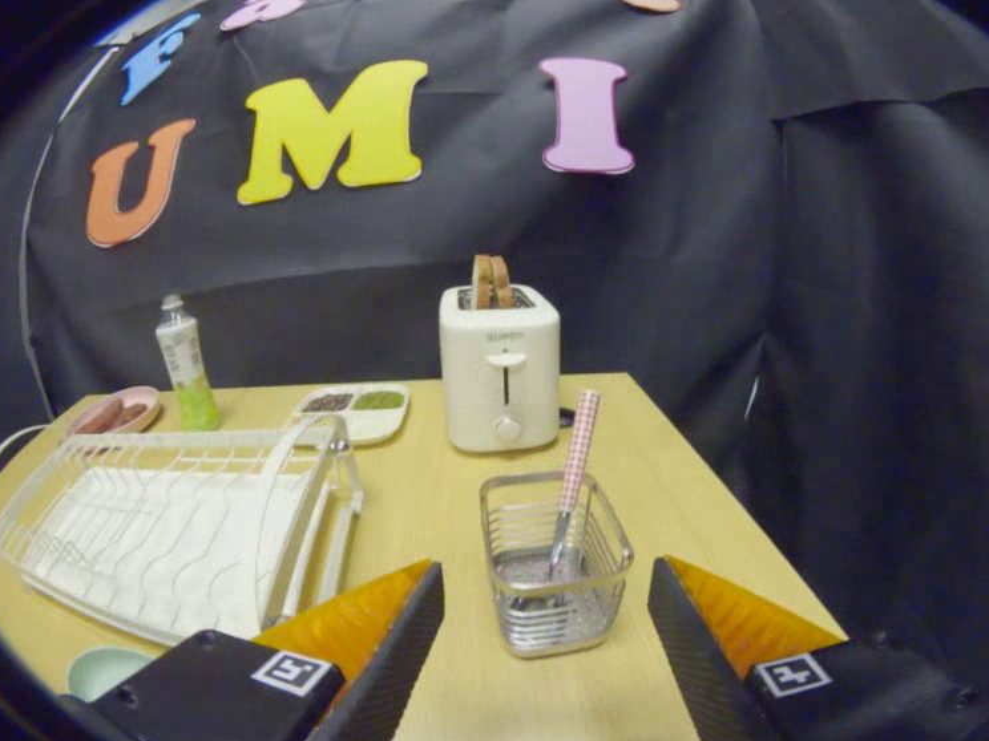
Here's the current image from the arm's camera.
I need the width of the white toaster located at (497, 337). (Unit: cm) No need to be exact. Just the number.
12

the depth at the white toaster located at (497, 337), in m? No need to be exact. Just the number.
0.41

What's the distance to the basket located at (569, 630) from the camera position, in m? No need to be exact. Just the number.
0.23

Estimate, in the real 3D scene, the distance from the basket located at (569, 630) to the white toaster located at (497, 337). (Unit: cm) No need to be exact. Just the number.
30

